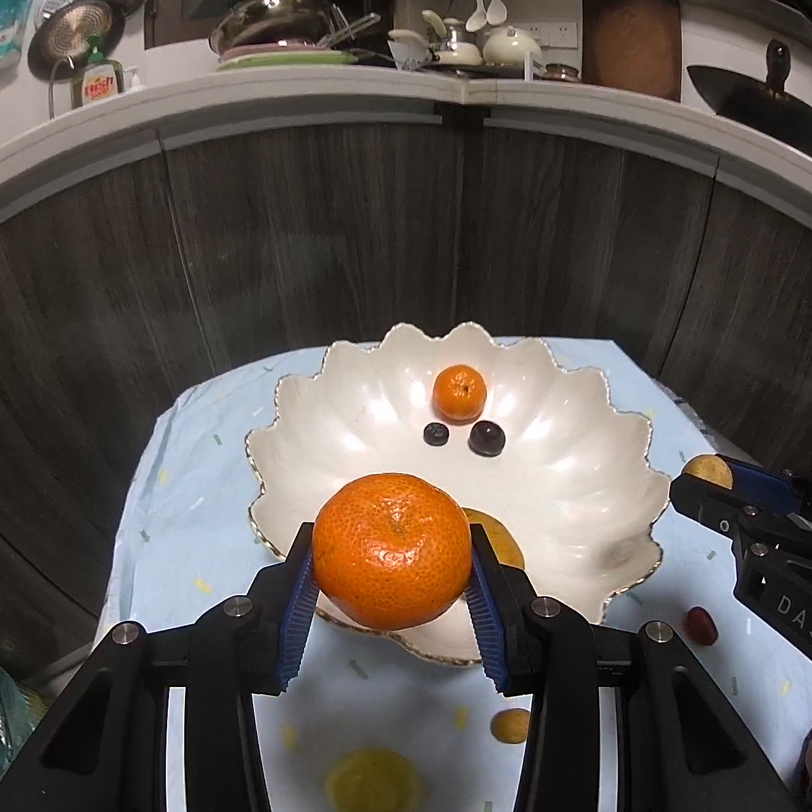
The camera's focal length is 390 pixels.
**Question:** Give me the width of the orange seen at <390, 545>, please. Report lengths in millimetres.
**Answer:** Approximately 40 millimetres

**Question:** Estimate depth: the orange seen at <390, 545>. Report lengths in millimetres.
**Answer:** Approximately 90 millimetres

